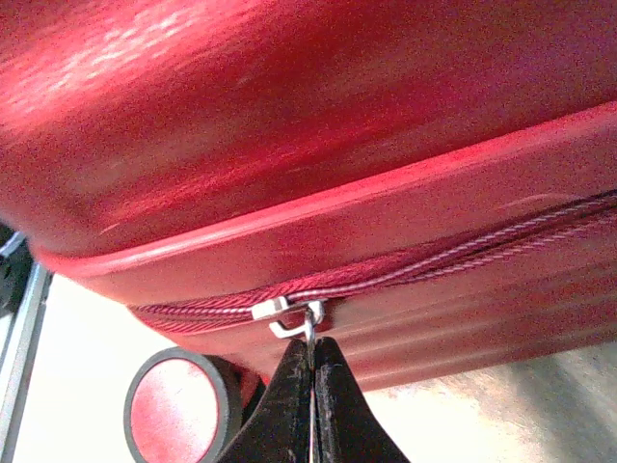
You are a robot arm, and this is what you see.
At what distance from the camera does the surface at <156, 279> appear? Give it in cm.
7.5

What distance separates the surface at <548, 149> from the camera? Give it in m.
0.059

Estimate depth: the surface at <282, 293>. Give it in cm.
8.3

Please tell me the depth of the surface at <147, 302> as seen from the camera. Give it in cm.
8.2

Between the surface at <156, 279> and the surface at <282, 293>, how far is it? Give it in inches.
1.0

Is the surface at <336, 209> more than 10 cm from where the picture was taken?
No

